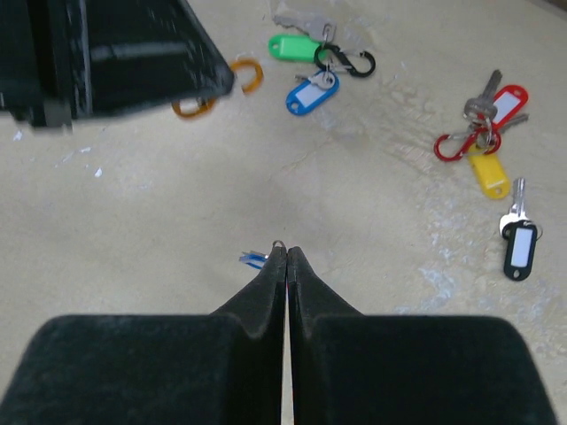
**Question:** If you measured the green tag near x=284, y=46 with a tape, what would you get along its longest side? I need it in m. Leave out the unit.
**Answer:** 0.040

**Question:** The blue tag near x=306, y=96 is how far from the green tag near x=284, y=46? I need it in m. Leave out the unit.
**Answer:** 0.046

